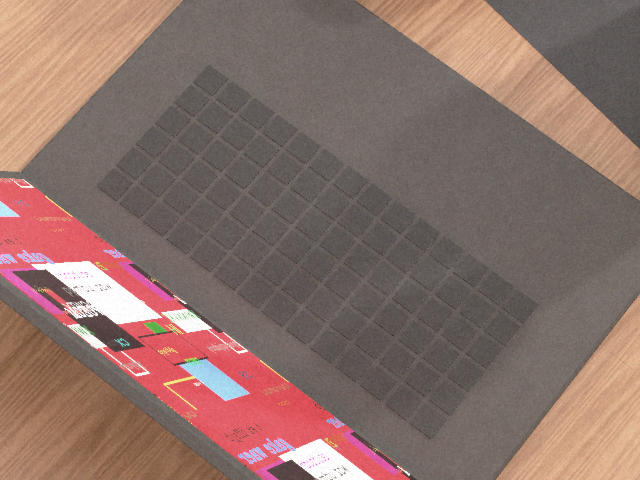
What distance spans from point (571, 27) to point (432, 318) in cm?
23.5

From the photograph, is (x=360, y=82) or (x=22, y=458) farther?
(x=360, y=82)

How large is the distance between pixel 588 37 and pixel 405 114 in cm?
14.1

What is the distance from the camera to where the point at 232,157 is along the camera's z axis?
47.90 inches

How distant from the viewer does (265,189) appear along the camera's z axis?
47.60 inches

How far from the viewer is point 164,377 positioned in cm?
100.2

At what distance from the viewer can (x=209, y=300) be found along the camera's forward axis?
3.871 ft

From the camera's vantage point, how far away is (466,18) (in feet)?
4.191

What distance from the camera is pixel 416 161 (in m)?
1.222

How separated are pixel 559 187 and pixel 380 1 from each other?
17.9cm

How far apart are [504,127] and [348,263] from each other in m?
0.140

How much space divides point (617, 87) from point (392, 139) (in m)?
0.157

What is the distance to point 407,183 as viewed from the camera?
3.989 feet

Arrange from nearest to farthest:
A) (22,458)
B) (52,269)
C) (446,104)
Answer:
(52,269) < (22,458) < (446,104)

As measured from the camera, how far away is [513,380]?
3.833ft

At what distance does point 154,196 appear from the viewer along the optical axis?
1205 mm

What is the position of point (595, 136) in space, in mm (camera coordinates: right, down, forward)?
(179, -67, 1248)

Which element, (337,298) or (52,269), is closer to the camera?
(52,269)

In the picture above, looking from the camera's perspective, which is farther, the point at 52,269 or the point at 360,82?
the point at 360,82

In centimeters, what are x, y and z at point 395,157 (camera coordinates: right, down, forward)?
(4.8, -5.3, 122.3)

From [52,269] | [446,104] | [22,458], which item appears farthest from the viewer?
[446,104]

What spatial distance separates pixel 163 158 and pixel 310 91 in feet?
0.346

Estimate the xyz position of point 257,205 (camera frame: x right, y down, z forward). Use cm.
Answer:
(-3.9, -2.2, 120.5)
